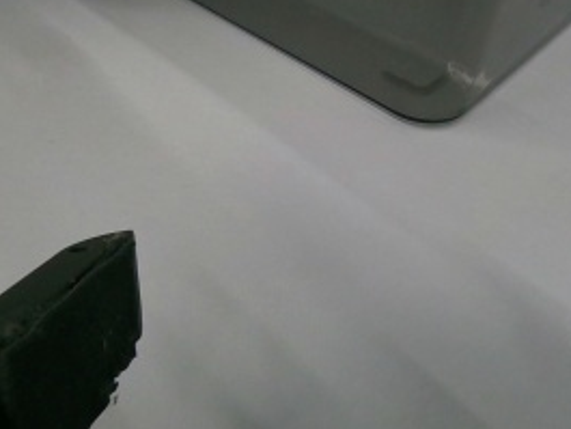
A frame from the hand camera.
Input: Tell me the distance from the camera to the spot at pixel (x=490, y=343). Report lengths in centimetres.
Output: 13cm.
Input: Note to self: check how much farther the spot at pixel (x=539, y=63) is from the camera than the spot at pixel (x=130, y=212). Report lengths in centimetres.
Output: 5cm.
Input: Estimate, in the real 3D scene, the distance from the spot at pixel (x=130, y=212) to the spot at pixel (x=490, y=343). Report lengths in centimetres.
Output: 12cm.
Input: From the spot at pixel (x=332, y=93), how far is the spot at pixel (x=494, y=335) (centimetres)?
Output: 12cm.
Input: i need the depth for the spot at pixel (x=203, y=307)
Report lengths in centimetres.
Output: 14cm.
